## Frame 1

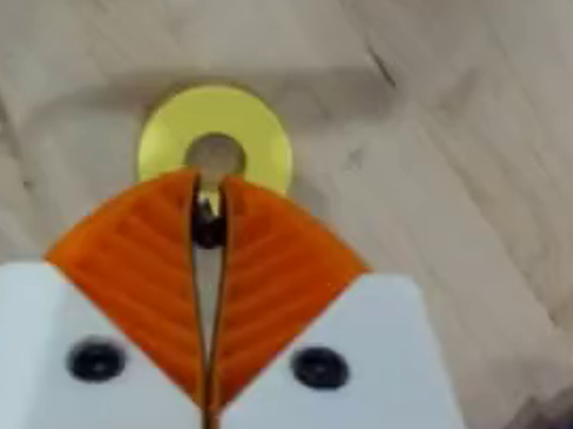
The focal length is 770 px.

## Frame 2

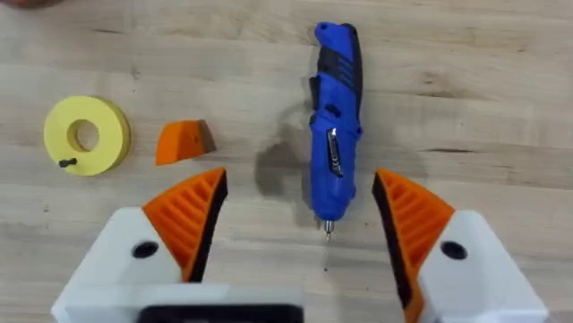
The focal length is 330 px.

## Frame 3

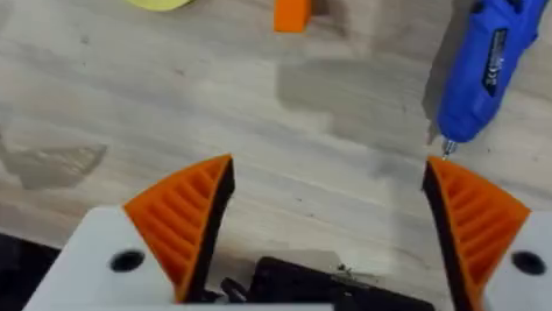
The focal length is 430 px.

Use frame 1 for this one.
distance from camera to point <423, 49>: 46.5 centimeters
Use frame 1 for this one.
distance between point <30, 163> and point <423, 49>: 24.0 centimeters
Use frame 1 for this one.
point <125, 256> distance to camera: 15.9 centimeters
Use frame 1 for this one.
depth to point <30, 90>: 42.2 centimeters
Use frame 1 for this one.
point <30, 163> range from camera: 43.1 centimeters
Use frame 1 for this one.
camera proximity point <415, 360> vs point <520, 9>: point <415, 360>
